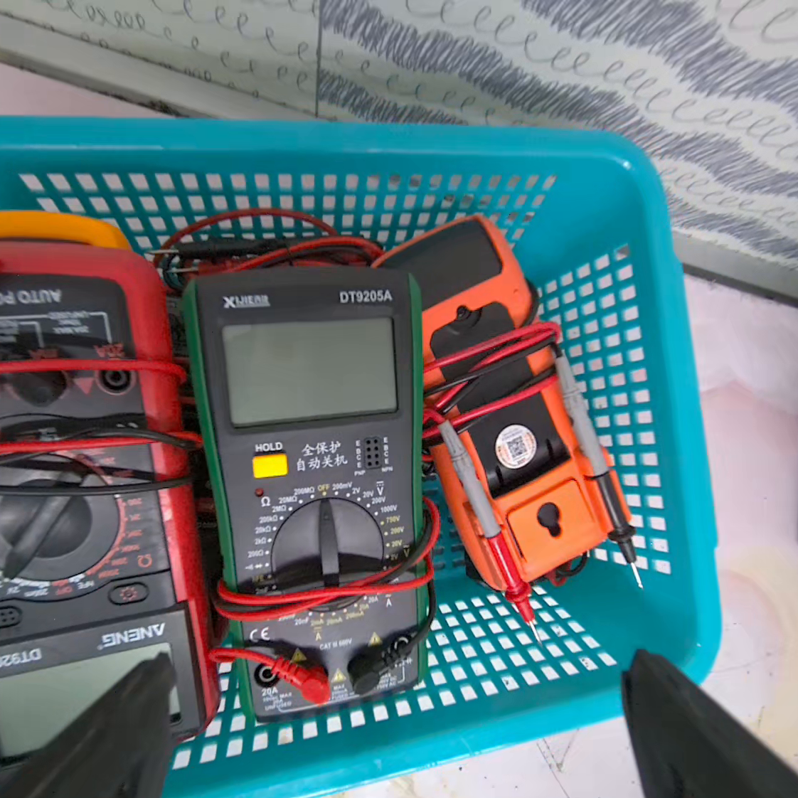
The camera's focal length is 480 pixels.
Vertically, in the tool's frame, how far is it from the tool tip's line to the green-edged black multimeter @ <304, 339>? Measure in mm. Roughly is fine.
31 up

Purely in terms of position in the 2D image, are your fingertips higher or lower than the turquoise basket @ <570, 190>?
lower

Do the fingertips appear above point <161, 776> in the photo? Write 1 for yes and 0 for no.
1

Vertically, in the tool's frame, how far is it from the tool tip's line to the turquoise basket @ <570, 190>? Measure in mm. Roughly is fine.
73 up

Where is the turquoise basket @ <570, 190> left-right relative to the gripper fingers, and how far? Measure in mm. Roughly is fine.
91 to the right

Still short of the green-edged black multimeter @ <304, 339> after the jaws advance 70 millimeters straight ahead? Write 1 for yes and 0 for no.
1

